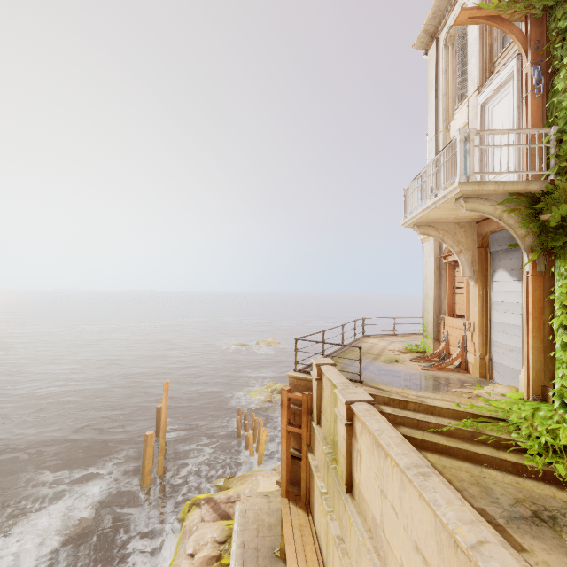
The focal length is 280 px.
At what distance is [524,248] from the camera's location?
6.04m

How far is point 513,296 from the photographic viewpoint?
7207 millimetres

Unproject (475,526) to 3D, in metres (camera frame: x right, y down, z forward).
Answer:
(1.53, 1.94, 2.26)

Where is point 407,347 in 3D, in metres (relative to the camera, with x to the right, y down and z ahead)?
(5.05, 2.60, 11.49)

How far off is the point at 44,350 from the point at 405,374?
6284 centimetres

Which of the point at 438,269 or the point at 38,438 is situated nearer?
the point at 438,269

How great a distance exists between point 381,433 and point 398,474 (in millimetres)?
532

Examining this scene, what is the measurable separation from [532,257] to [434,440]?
4227mm

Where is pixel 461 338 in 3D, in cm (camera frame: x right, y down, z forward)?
(568, 177, 907)

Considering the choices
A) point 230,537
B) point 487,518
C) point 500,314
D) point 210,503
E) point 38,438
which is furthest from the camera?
point 38,438

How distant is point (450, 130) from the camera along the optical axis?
34.2 ft

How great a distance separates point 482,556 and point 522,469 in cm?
391

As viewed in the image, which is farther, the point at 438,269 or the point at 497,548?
the point at 438,269

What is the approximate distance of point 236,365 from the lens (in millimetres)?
42188

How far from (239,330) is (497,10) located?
75165 mm

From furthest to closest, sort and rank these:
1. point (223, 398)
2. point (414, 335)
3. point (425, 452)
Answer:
point (223, 398) → point (414, 335) → point (425, 452)

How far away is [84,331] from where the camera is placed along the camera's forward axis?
7169 cm

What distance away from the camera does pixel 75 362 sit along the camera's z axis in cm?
4241

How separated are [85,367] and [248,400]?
1095 inches

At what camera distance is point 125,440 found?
69.1 feet

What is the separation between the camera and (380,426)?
3.88 meters

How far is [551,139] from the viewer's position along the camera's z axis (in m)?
5.78

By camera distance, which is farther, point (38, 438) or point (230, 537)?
point (38, 438)
